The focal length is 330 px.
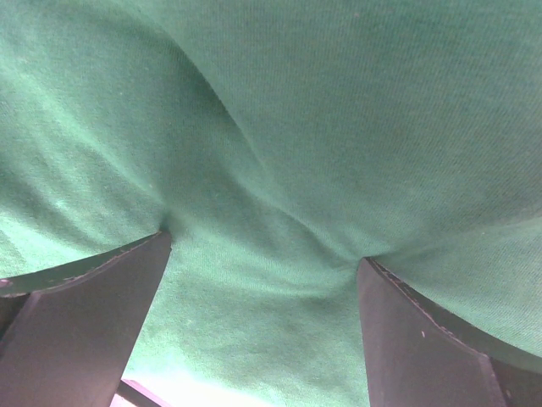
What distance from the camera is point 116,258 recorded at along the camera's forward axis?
0.369ft

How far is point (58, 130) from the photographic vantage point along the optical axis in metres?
0.139

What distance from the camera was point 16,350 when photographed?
2.83 inches

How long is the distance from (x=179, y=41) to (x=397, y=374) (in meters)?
0.129

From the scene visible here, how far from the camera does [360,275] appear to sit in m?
0.145

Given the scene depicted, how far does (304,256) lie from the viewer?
5.74 inches

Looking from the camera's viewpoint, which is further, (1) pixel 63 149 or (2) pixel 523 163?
(1) pixel 63 149

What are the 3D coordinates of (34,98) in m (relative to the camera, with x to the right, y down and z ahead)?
(-0.093, -0.043, 0.132)

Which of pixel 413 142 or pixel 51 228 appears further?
pixel 51 228

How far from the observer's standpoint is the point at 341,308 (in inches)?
6.44

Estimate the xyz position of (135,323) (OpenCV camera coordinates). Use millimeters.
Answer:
(-53, 44, 131)

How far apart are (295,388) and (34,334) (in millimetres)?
151

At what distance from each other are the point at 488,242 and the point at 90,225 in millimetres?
167

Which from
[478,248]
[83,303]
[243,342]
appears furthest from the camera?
[243,342]

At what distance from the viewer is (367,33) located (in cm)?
9.1

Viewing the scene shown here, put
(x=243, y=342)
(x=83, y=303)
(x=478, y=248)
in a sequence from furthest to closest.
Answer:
(x=243, y=342), (x=478, y=248), (x=83, y=303)

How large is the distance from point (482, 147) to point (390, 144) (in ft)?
0.085

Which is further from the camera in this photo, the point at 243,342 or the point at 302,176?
the point at 243,342

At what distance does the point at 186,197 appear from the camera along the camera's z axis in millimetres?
143

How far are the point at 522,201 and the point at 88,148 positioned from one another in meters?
0.160

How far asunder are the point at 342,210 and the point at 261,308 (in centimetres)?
7.5

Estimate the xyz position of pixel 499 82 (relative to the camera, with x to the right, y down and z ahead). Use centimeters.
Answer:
(6.1, -3.4, 9.0)

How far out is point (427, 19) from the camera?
8.5cm
